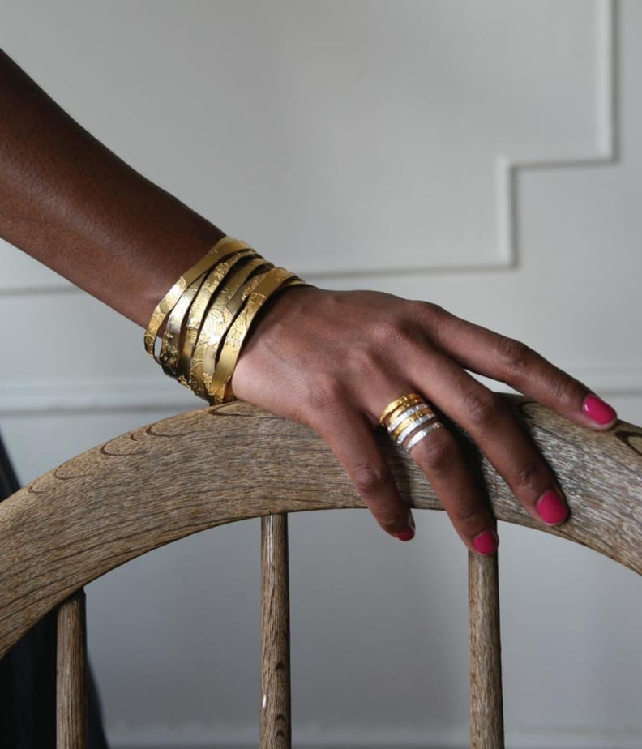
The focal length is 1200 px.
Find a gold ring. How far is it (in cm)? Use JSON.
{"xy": [409, 420], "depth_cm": 45.3}
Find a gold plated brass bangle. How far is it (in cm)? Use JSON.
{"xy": [213, 316], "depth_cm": 49.4}
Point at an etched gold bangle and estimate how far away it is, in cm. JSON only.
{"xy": [222, 321], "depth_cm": 49.5}
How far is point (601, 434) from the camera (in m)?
0.424
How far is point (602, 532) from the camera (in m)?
0.418
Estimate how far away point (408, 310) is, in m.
0.480
